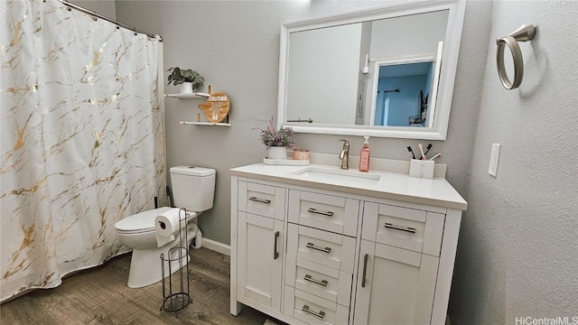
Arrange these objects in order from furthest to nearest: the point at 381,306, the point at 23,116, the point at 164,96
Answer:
the point at 164,96, the point at 23,116, the point at 381,306

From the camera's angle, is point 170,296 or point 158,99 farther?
point 158,99

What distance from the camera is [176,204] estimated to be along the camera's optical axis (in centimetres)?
215

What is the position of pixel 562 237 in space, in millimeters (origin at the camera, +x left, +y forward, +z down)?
(-628, 576, 173)

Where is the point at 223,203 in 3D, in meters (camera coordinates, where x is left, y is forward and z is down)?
(0.57, 2.20, 0.36)

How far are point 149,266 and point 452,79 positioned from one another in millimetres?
2274

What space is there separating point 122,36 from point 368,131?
2.03 m

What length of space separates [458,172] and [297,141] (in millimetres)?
999

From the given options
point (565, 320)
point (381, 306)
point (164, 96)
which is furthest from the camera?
point (164, 96)

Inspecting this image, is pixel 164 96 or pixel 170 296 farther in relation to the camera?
pixel 164 96

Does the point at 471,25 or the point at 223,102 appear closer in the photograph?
the point at 471,25

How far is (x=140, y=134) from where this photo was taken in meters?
2.17

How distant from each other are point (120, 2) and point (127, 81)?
112 cm

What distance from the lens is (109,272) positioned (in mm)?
1921

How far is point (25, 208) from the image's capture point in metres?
1.55

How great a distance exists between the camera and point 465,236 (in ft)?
4.27

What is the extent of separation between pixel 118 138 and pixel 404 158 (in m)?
2.13

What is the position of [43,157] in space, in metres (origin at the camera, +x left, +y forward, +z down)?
(1.53, 1.57, -0.03)

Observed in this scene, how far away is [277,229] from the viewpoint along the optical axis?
1.32 metres

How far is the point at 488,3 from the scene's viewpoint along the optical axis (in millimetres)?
1261

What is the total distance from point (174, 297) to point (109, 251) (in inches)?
31.1

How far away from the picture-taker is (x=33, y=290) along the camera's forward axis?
167 centimetres

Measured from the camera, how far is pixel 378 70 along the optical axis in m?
1.54
